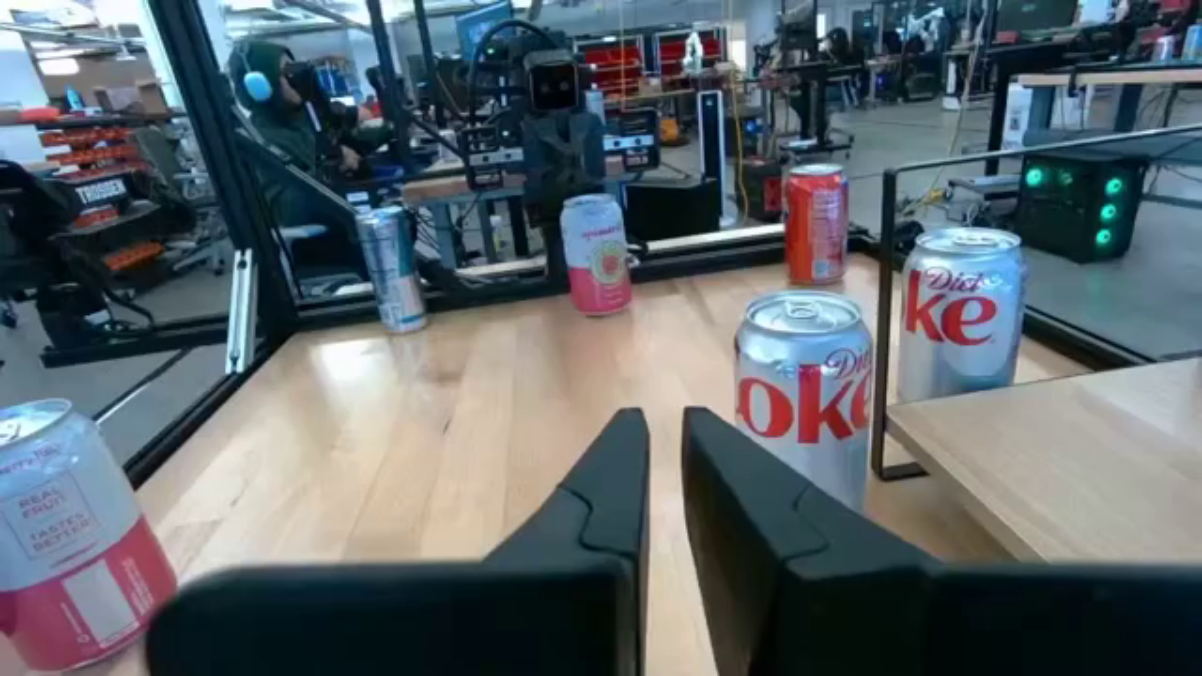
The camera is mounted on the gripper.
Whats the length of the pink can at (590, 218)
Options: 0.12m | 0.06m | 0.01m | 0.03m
0.12m
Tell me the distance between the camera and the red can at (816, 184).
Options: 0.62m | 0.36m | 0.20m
0.62m
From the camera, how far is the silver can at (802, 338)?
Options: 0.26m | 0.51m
0.26m
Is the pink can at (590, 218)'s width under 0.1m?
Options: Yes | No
Yes
